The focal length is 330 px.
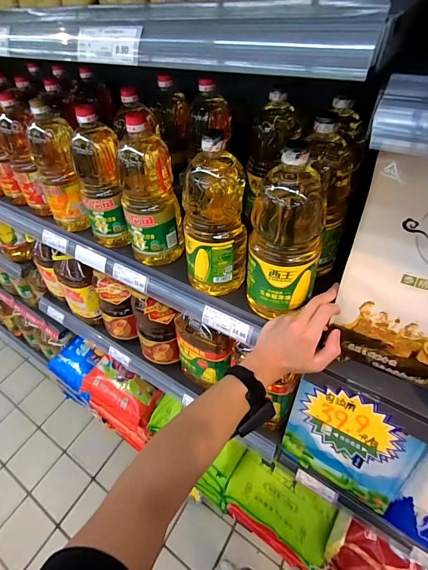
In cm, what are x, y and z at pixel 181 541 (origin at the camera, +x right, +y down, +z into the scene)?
(-13.8, 100.8, 142.6)

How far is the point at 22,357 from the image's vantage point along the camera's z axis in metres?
1.941

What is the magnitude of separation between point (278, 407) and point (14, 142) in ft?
2.831

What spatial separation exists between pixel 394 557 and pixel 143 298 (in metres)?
0.830

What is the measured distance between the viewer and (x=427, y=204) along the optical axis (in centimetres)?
41.4

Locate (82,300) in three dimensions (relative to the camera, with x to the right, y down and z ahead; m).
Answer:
(-0.427, 0.046, 1.059)

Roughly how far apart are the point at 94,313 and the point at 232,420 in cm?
75.4

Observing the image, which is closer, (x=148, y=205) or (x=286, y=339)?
(x=286, y=339)

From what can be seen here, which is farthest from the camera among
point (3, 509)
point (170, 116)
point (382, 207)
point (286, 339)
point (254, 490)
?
point (3, 509)

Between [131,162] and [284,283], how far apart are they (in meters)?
0.312

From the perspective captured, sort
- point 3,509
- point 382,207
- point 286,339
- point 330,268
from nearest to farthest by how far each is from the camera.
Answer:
point 382,207 → point 286,339 → point 330,268 → point 3,509

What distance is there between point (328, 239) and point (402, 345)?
0.194m

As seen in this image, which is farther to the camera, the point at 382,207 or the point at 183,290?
the point at 183,290

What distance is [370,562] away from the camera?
85.7 centimetres

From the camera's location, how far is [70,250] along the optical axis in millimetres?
770

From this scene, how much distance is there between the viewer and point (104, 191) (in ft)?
2.089

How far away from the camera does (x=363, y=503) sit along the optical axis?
2.726 feet

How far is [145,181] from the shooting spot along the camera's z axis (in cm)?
55.5

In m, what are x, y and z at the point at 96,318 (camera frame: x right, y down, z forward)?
(-0.399, 0.108, 1.118)

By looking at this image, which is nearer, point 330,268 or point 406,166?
point 406,166

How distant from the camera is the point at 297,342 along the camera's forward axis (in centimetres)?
50.1

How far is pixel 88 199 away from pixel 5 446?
5.202 ft

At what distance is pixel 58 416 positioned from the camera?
1.730m
